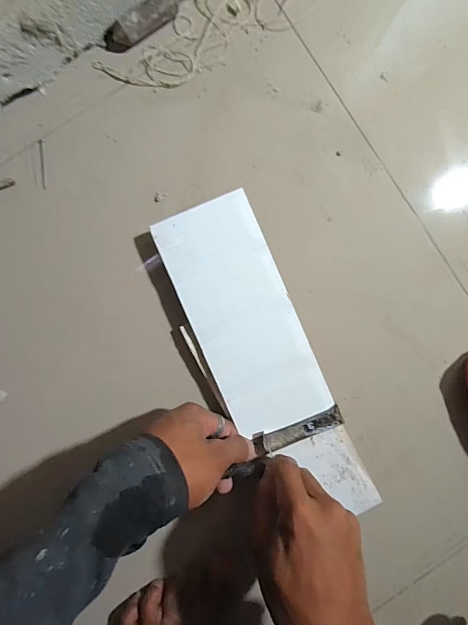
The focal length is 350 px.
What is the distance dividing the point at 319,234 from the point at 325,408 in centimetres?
17.5

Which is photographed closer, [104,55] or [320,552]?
[320,552]

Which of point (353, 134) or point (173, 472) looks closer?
point (173, 472)

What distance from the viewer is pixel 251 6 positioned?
343mm

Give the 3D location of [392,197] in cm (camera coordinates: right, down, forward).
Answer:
(16.6, -12.1, 36.0)

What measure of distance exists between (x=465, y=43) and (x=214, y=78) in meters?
0.266

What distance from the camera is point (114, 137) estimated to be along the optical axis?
1.154 feet

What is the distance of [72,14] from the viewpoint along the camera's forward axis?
29.9cm

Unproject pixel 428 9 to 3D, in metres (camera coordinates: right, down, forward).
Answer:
(0.204, -0.317, 0.345)

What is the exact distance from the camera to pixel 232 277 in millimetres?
346

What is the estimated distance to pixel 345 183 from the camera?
360 mm

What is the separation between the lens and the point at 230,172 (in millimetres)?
358

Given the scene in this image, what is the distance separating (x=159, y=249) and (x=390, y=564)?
0.411 metres

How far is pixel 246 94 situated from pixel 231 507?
16.51 inches

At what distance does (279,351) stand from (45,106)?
1.121 feet

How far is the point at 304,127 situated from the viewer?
35.4 cm

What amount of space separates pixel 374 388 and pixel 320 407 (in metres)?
0.069

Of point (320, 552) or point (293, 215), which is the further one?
point (293, 215)

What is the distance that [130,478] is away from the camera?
246mm

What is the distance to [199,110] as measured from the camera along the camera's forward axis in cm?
35.2

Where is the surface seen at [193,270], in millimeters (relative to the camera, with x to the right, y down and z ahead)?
(-39, -41, 341)
